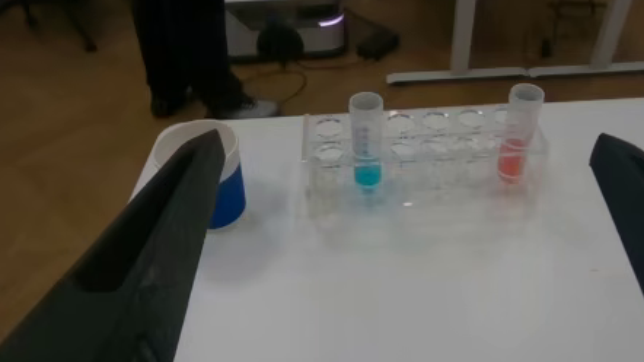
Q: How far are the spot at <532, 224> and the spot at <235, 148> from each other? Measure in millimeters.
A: About 295 millimeters.
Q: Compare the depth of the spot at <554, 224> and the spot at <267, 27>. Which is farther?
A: The spot at <267, 27>.
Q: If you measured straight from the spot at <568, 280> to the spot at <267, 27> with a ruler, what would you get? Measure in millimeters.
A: About 1844 millimeters.
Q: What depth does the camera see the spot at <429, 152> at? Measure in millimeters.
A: About 448 millimeters.
